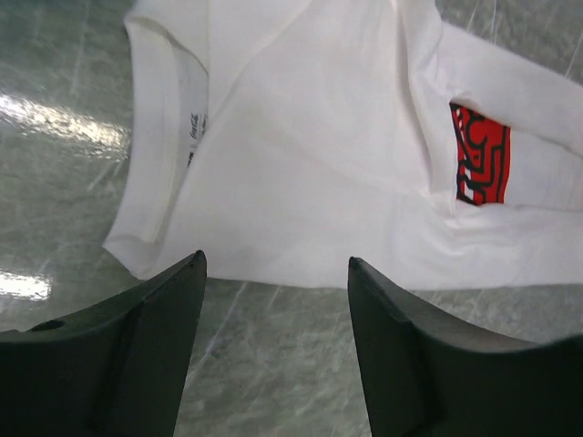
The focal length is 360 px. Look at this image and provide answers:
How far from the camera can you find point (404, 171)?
1.125 feet

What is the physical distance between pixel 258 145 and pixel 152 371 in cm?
20.2

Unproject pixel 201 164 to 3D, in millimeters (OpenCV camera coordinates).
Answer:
(-63, -40, 253)

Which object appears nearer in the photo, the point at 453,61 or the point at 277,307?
the point at 277,307

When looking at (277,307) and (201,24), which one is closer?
(201,24)

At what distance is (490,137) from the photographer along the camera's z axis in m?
0.416

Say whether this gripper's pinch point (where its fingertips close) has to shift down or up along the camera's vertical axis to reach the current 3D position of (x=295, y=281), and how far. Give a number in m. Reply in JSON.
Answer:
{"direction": "down", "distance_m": 0.033}

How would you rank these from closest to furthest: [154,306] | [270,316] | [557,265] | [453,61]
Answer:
[154,306]
[270,316]
[453,61]
[557,265]

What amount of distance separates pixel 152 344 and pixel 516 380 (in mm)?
83

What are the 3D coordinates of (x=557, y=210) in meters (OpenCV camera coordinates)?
(0.386, -0.015, 0.508)

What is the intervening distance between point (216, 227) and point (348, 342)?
181 mm

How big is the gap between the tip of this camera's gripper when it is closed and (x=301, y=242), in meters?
0.149

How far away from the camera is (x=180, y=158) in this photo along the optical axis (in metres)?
0.248

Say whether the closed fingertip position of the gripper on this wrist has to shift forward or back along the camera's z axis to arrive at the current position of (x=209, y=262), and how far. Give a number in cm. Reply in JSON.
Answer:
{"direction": "forward", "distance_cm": 10.8}

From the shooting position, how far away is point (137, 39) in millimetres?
226

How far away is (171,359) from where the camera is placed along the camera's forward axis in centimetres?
10.9

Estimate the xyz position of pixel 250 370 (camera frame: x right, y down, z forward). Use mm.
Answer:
(-33, 126, 298)

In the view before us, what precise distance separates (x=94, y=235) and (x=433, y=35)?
0.351m

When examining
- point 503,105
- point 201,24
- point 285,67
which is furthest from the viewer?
point 503,105

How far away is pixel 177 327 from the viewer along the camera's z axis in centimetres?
11.3

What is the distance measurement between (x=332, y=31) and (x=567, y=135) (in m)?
0.410

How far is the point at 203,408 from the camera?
11.07 inches

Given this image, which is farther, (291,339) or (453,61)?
(453,61)

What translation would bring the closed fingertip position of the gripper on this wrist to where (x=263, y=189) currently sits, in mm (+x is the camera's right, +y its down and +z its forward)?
(-15, -42, 127)

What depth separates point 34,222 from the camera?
216 millimetres

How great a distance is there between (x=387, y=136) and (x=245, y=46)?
0.497 feet

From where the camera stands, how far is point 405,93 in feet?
1.102
